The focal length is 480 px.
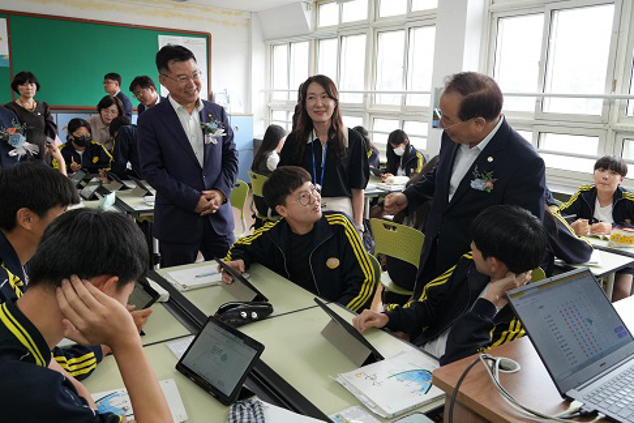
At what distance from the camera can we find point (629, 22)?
4159 mm

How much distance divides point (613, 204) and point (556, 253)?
3.96 feet

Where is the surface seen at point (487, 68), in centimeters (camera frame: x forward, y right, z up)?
(535, 193, 162)

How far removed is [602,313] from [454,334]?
15.1 inches

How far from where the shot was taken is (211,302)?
1816 mm

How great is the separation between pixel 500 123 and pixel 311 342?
1128 mm

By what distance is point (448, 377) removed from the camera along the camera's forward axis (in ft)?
3.70

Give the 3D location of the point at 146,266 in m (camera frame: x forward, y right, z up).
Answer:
(1.04, -0.36, -0.12)

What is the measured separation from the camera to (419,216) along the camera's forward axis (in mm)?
2961

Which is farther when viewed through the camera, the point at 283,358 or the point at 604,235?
the point at 604,235

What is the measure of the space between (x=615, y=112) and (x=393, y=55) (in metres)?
3.24

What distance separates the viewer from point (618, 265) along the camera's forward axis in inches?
102

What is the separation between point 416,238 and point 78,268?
183 centimetres

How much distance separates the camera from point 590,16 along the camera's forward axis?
453cm

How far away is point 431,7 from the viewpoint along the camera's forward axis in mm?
6049

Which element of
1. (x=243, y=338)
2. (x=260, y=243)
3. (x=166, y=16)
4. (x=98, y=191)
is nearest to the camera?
(x=243, y=338)

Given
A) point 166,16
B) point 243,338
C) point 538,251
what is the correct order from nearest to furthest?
1. point 243,338
2. point 538,251
3. point 166,16

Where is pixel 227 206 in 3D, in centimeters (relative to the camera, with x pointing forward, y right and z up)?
(266, -49, 3)

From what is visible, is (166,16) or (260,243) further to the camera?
(166,16)

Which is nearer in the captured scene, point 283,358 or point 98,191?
point 283,358

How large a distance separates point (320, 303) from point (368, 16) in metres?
6.31

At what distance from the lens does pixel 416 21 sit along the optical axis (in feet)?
20.4

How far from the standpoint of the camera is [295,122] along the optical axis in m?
2.79
